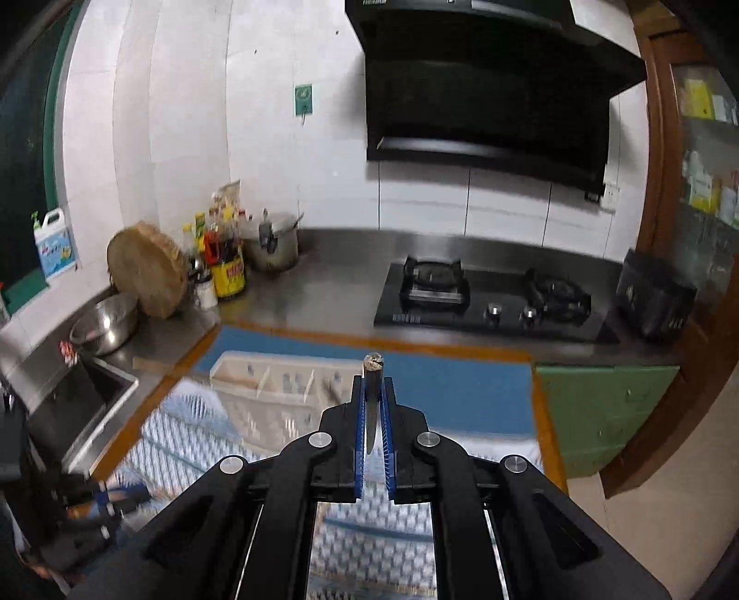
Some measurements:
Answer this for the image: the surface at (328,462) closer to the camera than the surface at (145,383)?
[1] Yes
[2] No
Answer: 1
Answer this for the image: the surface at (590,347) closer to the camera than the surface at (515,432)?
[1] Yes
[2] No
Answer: 2
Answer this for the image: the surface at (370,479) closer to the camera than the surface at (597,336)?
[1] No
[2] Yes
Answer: 2
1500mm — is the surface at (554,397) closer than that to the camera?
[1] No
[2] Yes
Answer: 2
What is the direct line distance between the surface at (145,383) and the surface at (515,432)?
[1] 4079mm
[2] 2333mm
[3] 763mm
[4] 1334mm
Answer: 3
